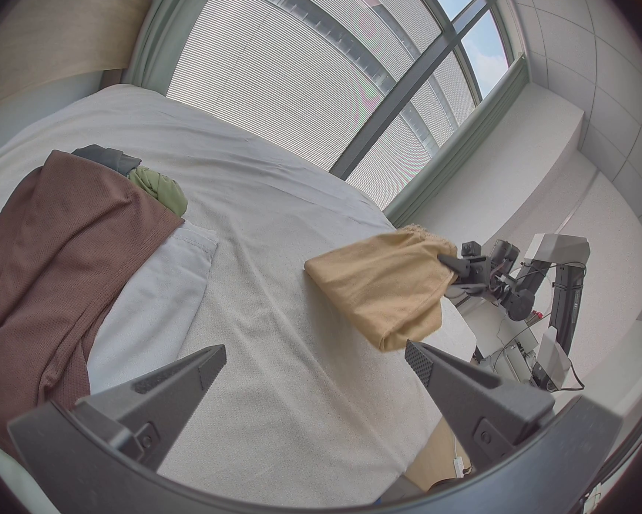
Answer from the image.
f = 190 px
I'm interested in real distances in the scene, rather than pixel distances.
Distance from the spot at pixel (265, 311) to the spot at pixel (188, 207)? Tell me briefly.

Somewhere around 0.248 m.

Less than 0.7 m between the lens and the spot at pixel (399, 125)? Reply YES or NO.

NO

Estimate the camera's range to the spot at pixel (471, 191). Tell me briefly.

1.667 m or so.

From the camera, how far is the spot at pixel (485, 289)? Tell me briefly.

It's roughly 0.295 m from the lens.

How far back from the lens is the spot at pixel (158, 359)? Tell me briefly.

The depth is 0.143 m.

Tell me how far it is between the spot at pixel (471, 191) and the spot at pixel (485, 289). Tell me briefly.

I'd say 2.022 m.

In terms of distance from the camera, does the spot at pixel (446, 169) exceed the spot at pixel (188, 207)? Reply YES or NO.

YES

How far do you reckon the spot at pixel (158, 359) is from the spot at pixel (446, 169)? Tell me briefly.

2.355 m or so.

